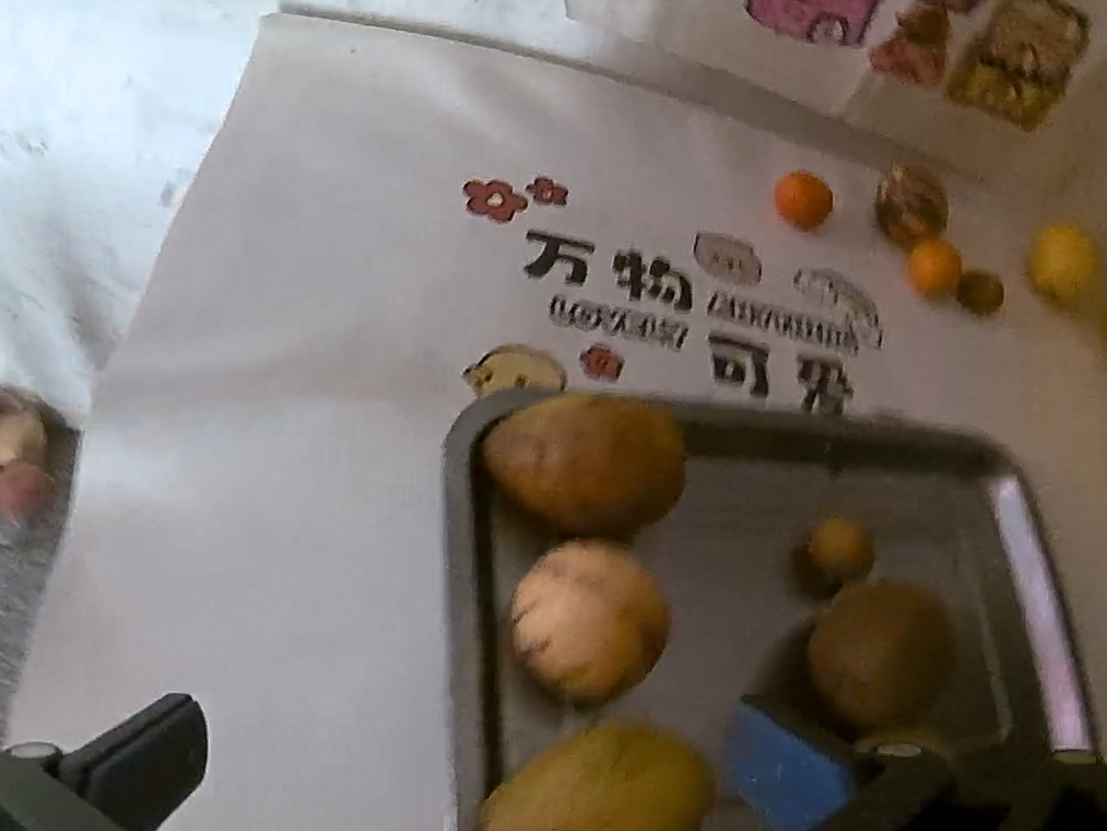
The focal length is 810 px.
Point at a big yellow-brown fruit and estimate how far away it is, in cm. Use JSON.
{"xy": [595, 817], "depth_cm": 21.4}
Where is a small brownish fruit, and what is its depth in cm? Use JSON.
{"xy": [588, 624], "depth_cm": 24.6}
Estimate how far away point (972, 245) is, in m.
0.45
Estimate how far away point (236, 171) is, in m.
0.37
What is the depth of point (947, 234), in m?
0.45
